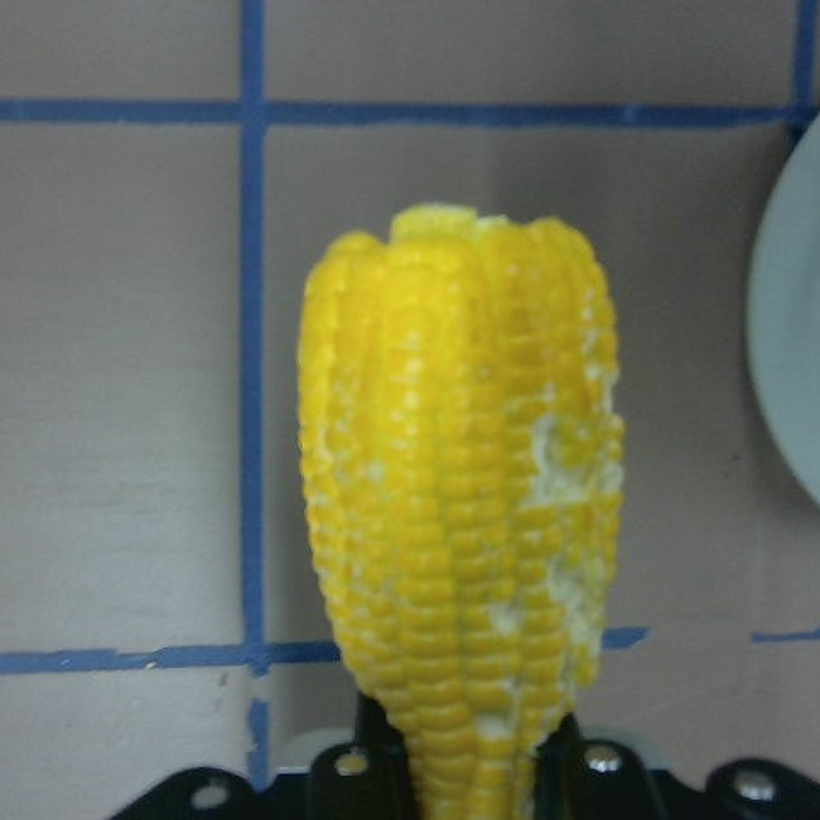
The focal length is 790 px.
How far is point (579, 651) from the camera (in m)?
0.117
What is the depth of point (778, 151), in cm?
35.9
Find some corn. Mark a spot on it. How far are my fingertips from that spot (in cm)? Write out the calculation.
Where the fingertips would meet: at (452, 697), depth ≈ 16.0 cm
Corn: at (463, 566), depth ≈ 10.8 cm
Forward = object depth − fingertip depth = 10.8 − 16.0 = -5.2 cm
Right of the fingertips ≈ -0.2 cm
Down from the fingertips ≈ -3.7 cm
Total distance = √(forward² + right² + down²) = √((-5.2)² + (-0.2)² + (-3.7)²) = 6.4 cm
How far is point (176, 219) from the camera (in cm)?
34.5
